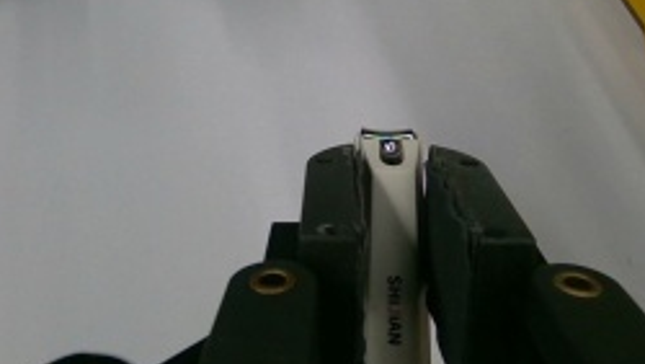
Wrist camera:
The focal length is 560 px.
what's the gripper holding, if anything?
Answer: it's holding a pale nail clipper with dark lettering on it.
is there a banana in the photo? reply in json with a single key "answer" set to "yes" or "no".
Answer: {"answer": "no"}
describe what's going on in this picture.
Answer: a dark gripper reaches in from the bottom of the view with a slim, pale nail clipper between its two fingers. the background is a plain, light grey surface that's mostly empty. there's a bit of something yellow in the top right corner.
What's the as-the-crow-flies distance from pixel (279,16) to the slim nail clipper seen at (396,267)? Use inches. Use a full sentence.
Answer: Going straight from pixel (279,16) to the slim nail clipper seen at (396,267) covers 8.9 inches.
